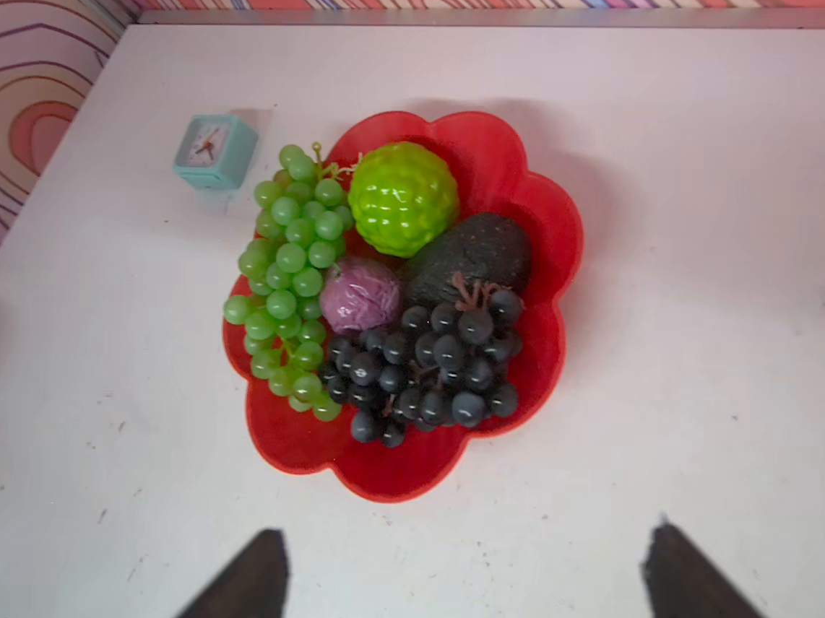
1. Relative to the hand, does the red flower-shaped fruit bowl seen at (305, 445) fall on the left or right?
left
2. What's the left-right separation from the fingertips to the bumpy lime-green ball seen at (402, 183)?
left by 5.3 centimeters
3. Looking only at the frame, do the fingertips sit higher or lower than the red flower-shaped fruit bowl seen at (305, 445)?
lower
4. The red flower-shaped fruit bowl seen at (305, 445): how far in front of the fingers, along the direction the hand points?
16.9 centimeters
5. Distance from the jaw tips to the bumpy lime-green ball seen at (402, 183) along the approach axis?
25.9 centimeters
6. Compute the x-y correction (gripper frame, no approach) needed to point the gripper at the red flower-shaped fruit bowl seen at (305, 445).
left by 11.0 centimeters and down by 14.0 centimeters
